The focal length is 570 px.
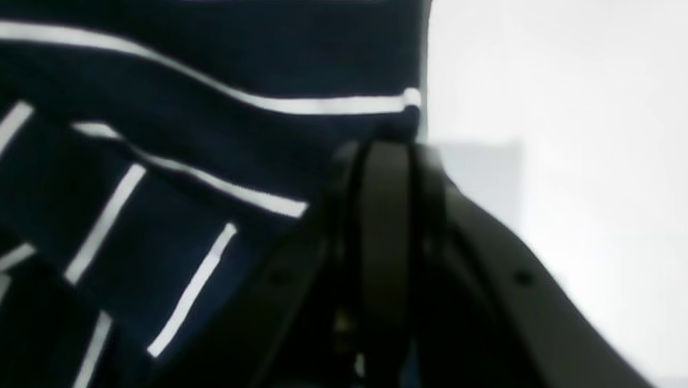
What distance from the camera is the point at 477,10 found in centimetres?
14.9

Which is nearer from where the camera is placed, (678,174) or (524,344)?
(524,344)

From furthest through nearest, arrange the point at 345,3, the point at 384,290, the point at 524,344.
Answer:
the point at 345,3 → the point at 384,290 → the point at 524,344

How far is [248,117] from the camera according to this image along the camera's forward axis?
14.2 cm

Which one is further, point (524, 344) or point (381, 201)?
point (381, 201)

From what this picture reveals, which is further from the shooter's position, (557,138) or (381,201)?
(557,138)

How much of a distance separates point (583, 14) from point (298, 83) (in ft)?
0.25

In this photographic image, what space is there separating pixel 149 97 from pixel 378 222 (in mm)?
79

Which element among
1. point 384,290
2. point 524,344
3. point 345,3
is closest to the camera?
point 524,344

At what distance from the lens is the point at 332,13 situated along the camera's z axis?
0.14 m

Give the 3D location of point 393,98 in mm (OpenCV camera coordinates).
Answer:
(12, -23, 138)

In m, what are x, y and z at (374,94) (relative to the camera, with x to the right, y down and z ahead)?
(0.008, -0.024, 0.138)

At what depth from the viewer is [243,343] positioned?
7.1 centimetres

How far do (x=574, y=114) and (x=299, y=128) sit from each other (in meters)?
0.07

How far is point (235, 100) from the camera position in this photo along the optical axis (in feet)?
0.47

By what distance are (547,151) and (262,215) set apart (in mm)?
79

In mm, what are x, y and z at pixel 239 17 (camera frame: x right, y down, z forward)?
(-24, -41, 140)

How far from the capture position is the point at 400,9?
13.7cm

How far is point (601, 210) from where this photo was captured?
156 mm

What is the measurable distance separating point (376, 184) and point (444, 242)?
0.054 ft

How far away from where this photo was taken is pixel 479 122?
155mm

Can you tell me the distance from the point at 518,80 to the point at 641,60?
33 millimetres

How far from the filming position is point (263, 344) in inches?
2.75
